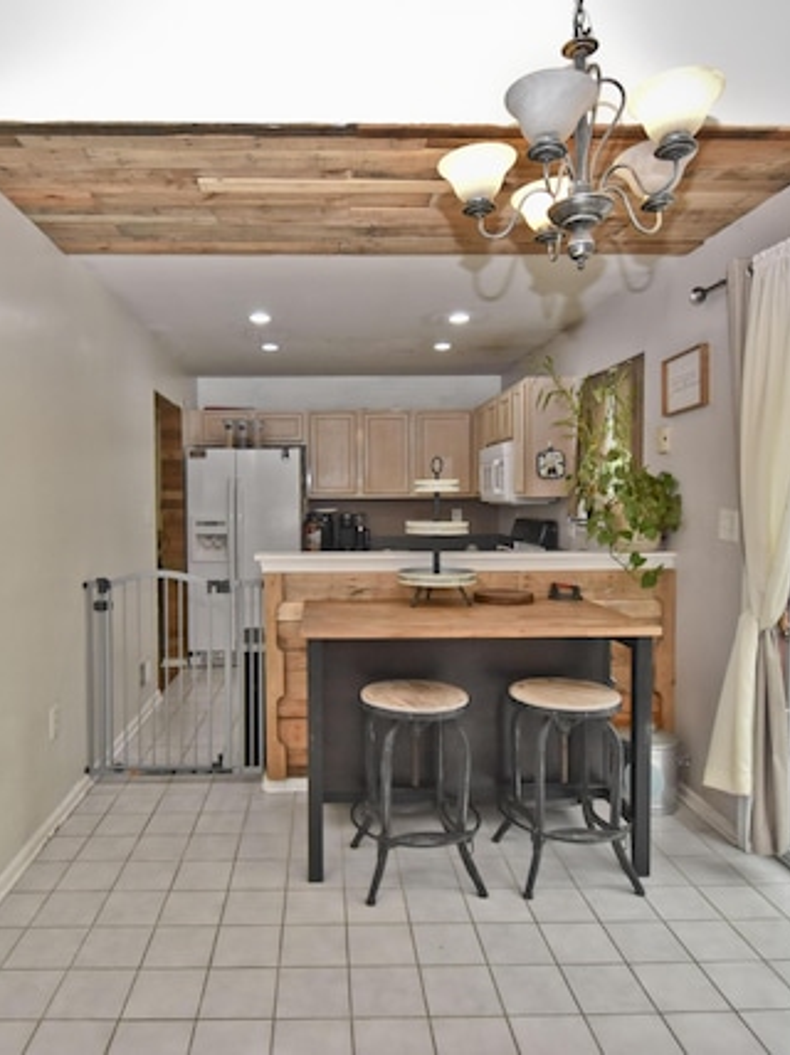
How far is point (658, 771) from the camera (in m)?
2.72
